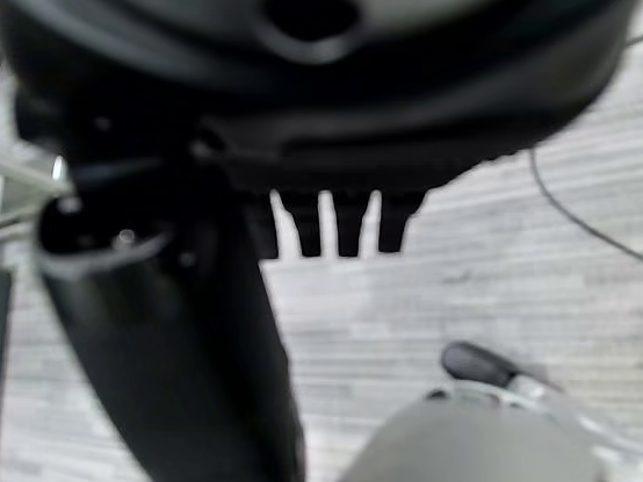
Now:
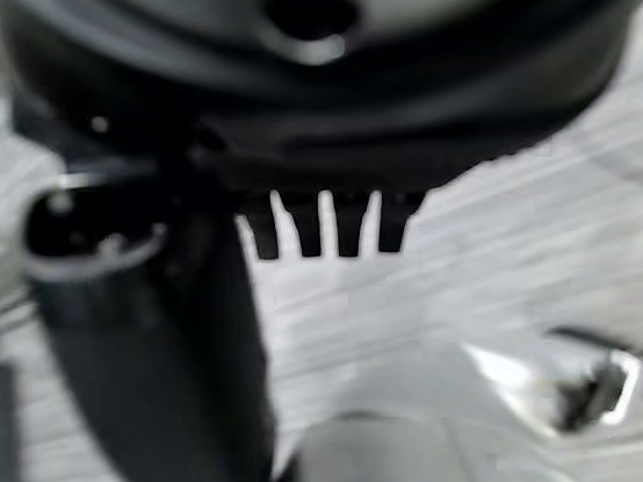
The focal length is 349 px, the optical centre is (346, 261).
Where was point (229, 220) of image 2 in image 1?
on the gripper
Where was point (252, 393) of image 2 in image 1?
on the gripper
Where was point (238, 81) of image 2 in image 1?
on the gripper
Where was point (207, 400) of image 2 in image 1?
on the gripper
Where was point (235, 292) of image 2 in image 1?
on the gripper
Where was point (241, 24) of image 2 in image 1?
on the gripper
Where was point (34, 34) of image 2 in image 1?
on the gripper
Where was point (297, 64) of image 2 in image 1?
on the gripper
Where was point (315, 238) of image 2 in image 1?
on the gripper
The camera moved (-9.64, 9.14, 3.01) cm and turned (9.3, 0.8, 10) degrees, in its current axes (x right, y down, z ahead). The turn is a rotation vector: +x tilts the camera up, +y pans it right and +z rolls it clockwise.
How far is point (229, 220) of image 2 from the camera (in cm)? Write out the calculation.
In image 1: it moves with the camera, so can't triangulate
Depth ≈ 6.5 cm
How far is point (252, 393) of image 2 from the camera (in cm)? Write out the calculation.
In image 1: it moves with the camera, so can't triangulate
Depth ≈ 7.1 cm
